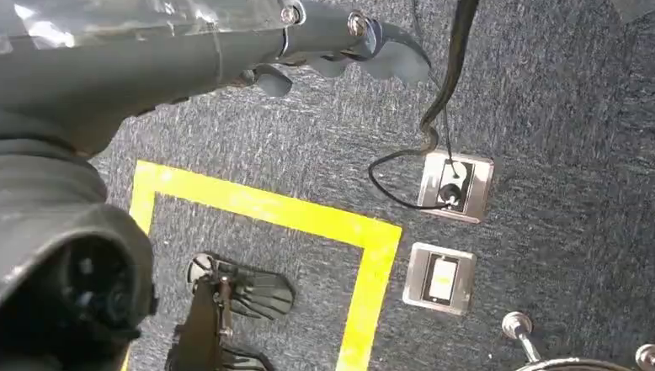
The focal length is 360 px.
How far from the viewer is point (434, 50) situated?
2.100 ft

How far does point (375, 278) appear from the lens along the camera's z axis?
0.682 m

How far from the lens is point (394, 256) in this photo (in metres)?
0.671

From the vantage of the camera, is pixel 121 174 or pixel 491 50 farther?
pixel 121 174

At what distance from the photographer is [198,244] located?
768 mm

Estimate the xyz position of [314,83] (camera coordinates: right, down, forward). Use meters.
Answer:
(-0.024, -0.196, 0.694)

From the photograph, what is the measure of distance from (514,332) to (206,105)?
2.364 feet

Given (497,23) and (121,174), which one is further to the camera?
(121,174)

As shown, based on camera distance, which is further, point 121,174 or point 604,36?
point 121,174

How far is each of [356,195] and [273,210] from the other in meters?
0.171

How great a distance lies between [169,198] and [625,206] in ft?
2.808

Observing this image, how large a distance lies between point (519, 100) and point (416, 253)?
0.325 metres

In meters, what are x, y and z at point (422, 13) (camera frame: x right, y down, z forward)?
(0.172, -0.311, 0.644)

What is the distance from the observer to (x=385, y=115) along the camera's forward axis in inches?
26.26

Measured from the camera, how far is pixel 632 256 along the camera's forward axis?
57.9cm

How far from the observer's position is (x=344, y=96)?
68.2 cm

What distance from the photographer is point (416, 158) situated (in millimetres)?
655

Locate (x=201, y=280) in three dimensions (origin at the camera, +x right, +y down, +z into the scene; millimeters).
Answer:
(-239, 182, 694)

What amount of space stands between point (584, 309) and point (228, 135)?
2.386ft

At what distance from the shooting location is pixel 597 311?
0.593 meters

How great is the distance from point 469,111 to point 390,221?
9.58 inches
